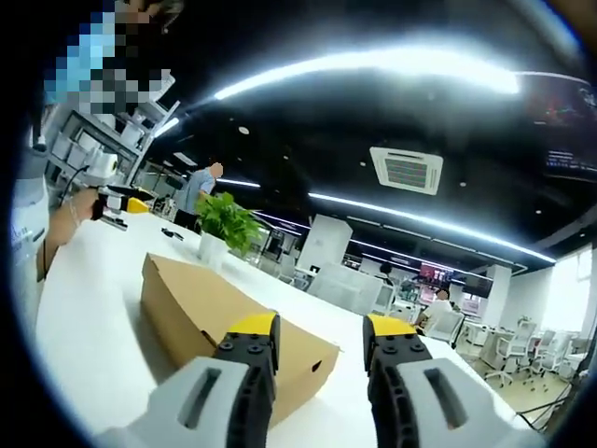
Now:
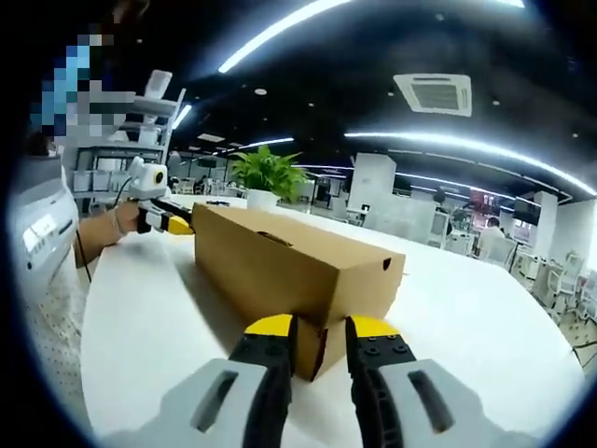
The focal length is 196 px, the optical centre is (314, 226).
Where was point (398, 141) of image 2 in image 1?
[359, 210]
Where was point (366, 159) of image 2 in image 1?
[323, 221]
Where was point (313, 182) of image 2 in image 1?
[268, 233]
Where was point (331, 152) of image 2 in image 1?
[292, 208]
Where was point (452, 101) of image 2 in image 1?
[421, 179]
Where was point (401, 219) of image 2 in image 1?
[346, 290]
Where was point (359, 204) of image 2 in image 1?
[308, 265]
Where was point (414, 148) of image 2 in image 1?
[373, 219]
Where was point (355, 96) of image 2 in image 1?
[329, 159]
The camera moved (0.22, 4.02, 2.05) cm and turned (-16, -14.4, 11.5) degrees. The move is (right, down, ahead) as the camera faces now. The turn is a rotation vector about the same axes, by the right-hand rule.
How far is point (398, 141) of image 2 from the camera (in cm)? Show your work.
In image 1: (359, 210)
Lens distortion: too large to triangulate
Depth ≈ 379.6 cm
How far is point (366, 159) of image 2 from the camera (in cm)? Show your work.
In image 1: (323, 221)
Lens distortion: small
Without the rotation = (323, 221) rotated by (16, 14.4, -11.5) degrees = (369, 156)
Shift in x = 369 − 366 = 3 px, too small to triangulate
Depth ≈ 476.7 cm
